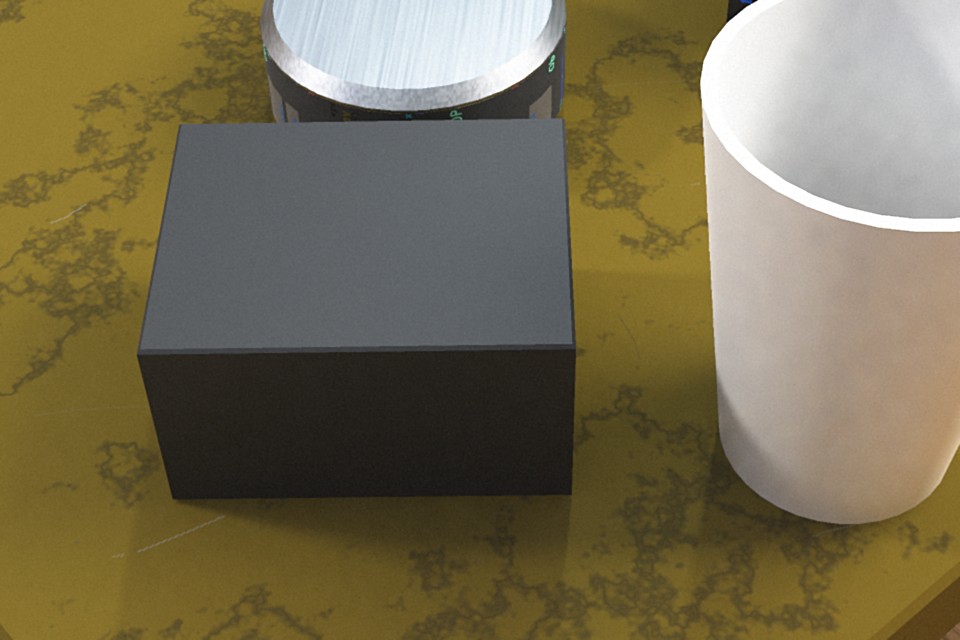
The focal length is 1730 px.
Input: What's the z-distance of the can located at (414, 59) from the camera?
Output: 0.460 metres
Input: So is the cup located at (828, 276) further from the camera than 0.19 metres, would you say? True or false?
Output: True
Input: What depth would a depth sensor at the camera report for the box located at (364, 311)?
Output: 0.373 metres
